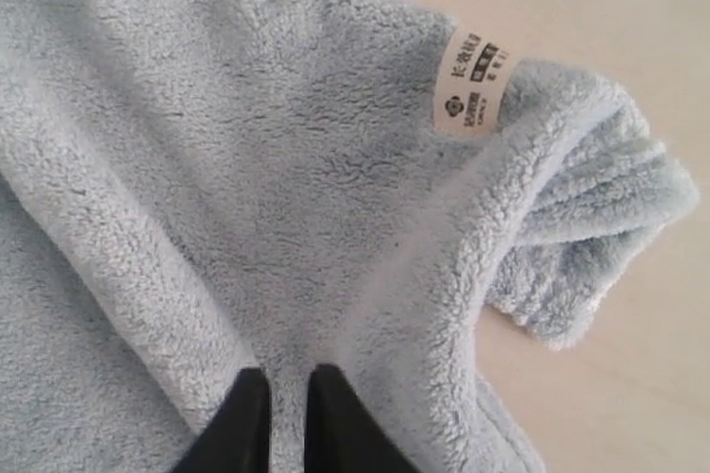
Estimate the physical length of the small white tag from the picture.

1.2 inches

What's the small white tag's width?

0.8 inches

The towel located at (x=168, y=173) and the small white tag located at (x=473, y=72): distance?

4.1 inches

